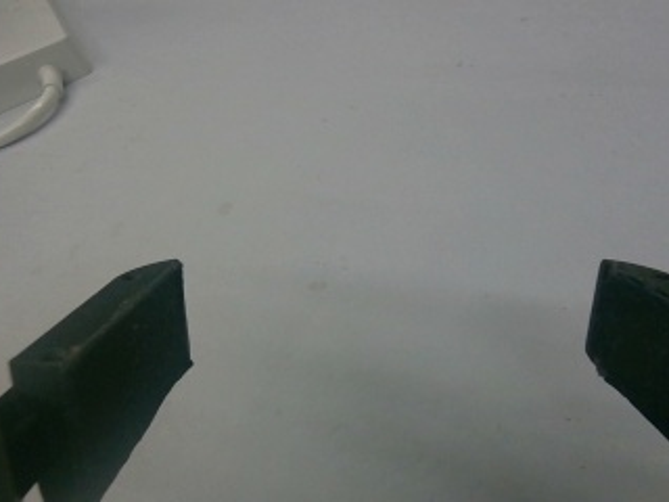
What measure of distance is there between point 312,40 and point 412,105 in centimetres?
9.3

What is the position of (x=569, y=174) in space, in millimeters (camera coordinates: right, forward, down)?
(90, 171, -29)

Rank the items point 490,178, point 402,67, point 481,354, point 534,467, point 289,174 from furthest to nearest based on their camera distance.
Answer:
1. point 402,67
2. point 289,174
3. point 490,178
4. point 481,354
5. point 534,467

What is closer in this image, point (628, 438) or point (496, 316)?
point (628, 438)

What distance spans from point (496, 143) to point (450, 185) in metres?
0.031

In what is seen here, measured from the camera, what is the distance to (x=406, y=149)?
0.195m

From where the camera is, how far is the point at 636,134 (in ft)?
0.583

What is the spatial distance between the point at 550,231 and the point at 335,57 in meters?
0.157

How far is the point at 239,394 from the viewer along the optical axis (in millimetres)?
140

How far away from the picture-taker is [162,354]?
0.083 meters

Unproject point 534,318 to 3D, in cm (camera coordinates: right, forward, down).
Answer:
(6.1, 13.8, 2.1)

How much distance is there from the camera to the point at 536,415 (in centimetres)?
12.1

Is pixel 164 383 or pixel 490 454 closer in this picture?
pixel 164 383

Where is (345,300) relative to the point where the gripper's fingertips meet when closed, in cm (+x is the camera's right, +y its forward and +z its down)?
(-0.7, 4.2, 1.0)

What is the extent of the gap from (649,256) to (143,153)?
21.9 cm

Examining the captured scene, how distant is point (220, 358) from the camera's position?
0.149 meters

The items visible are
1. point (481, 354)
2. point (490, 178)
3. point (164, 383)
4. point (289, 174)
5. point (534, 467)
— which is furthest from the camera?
point (289, 174)

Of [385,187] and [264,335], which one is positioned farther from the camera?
[385,187]

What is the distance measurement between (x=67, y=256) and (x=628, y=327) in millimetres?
198

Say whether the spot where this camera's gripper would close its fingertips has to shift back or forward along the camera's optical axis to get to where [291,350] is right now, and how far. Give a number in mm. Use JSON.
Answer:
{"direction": "forward", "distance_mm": 34}

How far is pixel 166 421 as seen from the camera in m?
0.139

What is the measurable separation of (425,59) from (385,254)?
12.8 centimetres

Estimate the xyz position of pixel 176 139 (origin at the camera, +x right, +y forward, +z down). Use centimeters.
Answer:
(-7.9, 23.0, -5.6)

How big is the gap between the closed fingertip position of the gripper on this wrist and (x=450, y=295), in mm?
46

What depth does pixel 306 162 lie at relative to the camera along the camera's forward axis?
0.201 metres

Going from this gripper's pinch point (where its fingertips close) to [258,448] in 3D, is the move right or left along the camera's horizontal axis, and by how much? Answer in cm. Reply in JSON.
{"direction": "left", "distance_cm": 3.3}

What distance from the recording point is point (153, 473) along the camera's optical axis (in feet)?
0.425
